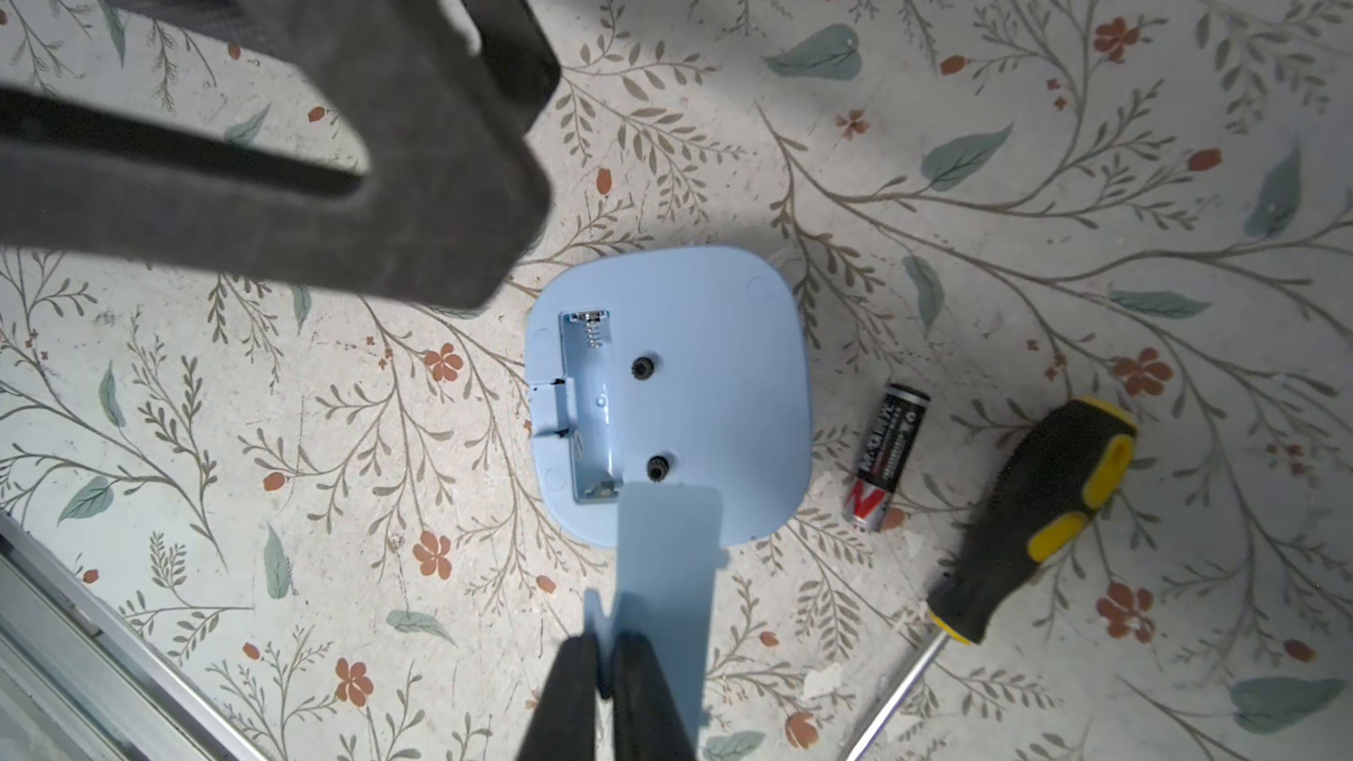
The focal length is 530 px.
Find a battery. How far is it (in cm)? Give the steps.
Location: (878, 474)
Edge pixels: (858, 526), (910, 388)
Size in the image = sqrt((910 - 858)**2 + (526 - 388)**2) = 147 px
Real size ~ 4.7 cm
Depth = focal length * real size / size in the image = 530 * 4.7 / 147 = 16.9 cm
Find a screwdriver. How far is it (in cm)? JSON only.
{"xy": [1068, 463], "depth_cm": 16.2}
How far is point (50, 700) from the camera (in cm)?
24.7
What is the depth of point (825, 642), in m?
0.195
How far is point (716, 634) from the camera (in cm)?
20.0
